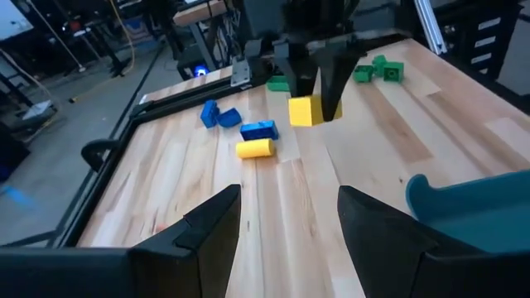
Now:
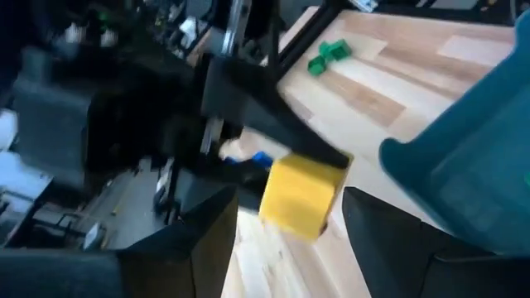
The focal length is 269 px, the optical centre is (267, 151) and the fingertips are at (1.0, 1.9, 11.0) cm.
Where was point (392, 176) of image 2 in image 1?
[414, 211]
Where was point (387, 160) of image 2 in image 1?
[413, 195]
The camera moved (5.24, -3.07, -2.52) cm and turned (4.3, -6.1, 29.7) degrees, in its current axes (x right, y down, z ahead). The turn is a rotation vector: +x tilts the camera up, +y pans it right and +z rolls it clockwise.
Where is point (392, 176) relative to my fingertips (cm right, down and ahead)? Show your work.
In image 1: (414, 211)
Lens distortion: small
Without the rotation = (414, 211) rotated by (-4.3, 6.1, -29.7) degrees = (471, 141)
Disparity in x = 471 - 392 = 79 px
Pixels from centre = 471 - 267 = 204 px
Depth = (focal length * move right - pixels from centre * move ahead) / disparity = (269 * 5.24 - 204 * (-2.52)) / 79 = (1409.56 - (-514.08)) / 79 = 1923.64 / 79 = 24.3 cm
Right of the camera = (x - centre x) * depth / focal length = (392 - 267) * 24.3 / 269 = 11.3 cm
Down from the camera = (y - centre y) * depth / focal length = (176 - 151) * 24.3 / 269 = 2.3 cm
From the fingertips = (right, down, depth) - fingertips = (11.3, 2.3, 24.3) - (1.0, 1.9, 11.0) = (10.3, 0.4, 13.3) cm
If I closed now, would that point be between the fingertips? no
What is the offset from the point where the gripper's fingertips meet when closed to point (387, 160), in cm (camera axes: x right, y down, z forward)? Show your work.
In image 1: (413, 195)
Lens distortion: small
Without the rotation = (413, 195) rotated by (-4.3, 6.1, -29.7) degrees = (460, 127)
Disparity in x = 460 - 387 = 73 px
Pixels from centre = 460 - 267 = 193 px
Depth = (focal length * move right - pixels from centre * move ahead) / disparity = (269 * 5.24 - 193 * (-2.52)) / 73 = (1409.56 - (-486.36)) / 73 = 1895.92 / 73 = 26.0 cm
Right of the camera = (x - centre x) * depth / focal length = (387 - 267) * 26.0 / 269 = 11.6 cm
Down from the camera = (y - centre y) * depth / focal length = (160 - 151) * 26.0 / 269 = 0.9 cm
From the fingertips = (right, down, depth) - fingertips = (11.6, 0.9, 26.0) - (1.0, 1.9, 11.0) = (10.6, -1.0, 15.0) cm
If I closed now, would that point be between the fingertips? no
